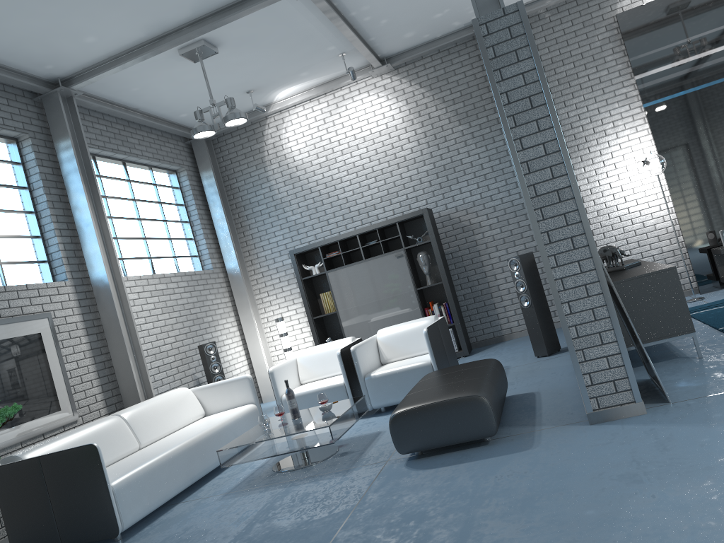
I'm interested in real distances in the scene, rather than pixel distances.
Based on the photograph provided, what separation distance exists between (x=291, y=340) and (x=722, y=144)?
6.01 meters

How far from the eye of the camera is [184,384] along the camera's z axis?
737 cm

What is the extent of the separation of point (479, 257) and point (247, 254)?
3.35 m

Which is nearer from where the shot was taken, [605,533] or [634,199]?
[605,533]

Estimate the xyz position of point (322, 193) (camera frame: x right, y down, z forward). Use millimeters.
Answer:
(-551, -1096, 8798)

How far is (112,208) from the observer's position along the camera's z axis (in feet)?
24.1

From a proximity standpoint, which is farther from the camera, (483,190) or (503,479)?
(483,190)

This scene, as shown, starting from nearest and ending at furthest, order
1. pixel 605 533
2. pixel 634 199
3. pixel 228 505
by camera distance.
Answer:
pixel 605 533 < pixel 228 505 < pixel 634 199

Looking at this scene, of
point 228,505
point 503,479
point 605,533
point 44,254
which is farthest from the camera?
point 44,254

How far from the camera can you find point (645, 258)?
25.2 ft

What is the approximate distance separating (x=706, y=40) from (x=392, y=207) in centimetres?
420

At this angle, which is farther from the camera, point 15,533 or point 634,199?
point 634,199

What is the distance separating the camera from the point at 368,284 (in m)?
8.06

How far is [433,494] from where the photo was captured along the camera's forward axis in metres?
3.25

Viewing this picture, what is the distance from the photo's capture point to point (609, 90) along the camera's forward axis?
773 centimetres

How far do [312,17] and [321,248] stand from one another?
293 cm

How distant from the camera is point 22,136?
20.2ft

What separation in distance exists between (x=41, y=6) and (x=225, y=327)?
4.70 metres

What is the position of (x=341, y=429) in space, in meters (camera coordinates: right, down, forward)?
(-0.15, 1.12, 4.45)

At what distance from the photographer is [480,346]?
27.2 feet

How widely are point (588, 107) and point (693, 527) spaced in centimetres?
655

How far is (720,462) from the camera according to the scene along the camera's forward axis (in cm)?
266

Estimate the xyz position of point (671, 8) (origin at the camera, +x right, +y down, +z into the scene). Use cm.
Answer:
(364, -310, 737)
